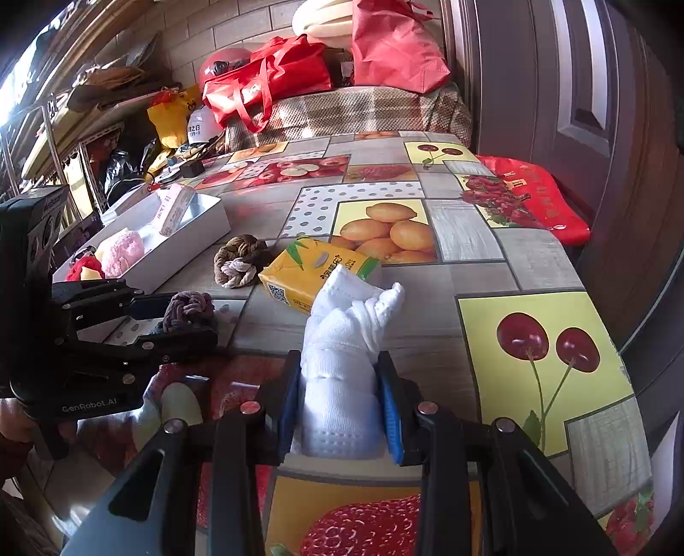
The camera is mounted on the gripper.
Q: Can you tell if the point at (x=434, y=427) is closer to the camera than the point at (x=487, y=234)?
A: Yes
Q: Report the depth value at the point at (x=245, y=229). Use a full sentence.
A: In this image, the depth of the point at (x=245, y=229) is roughly 29.2 cm.
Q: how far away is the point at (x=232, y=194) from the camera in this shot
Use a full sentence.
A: The distance between the lens and the point at (x=232, y=194) is 38.6 cm.
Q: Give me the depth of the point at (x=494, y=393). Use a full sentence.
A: The distance between the lens and the point at (x=494, y=393) is 12.0 cm.
